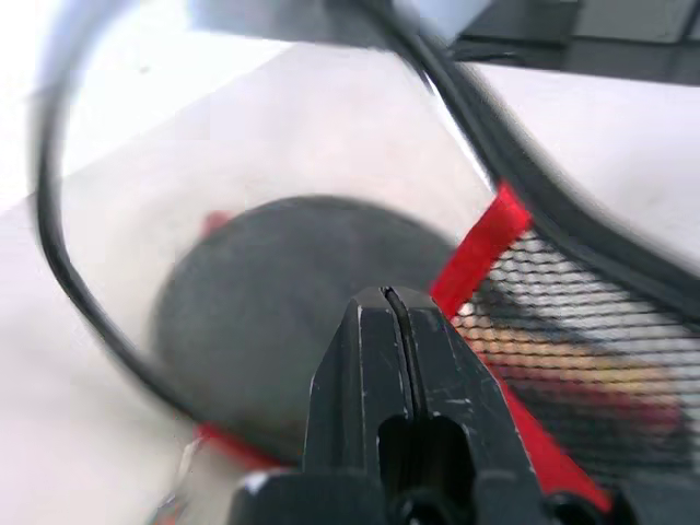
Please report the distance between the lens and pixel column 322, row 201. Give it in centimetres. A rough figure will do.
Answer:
about 32cm
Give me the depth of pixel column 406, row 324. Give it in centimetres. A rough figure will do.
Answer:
about 7cm
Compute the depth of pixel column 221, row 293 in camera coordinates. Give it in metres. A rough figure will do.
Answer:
about 0.25m
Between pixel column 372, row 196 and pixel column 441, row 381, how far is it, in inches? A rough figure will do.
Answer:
about 11in
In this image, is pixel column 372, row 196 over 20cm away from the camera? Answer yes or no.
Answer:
yes
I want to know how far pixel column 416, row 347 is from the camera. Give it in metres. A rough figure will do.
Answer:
about 0.07m
